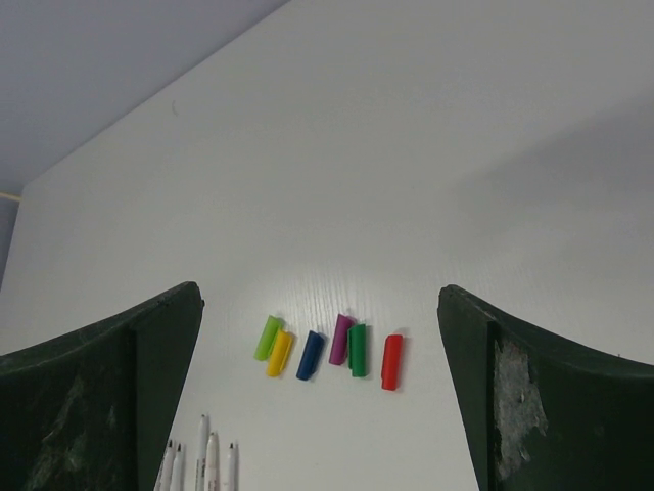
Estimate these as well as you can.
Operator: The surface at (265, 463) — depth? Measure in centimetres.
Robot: 34.9
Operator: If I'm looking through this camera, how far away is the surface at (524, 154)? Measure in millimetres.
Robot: 303
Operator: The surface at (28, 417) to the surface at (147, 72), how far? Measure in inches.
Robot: 25.5
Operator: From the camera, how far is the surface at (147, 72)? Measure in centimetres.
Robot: 60.1
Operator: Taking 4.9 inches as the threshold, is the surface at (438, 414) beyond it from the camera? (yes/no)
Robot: Yes
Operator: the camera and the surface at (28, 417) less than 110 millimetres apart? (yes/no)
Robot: Yes
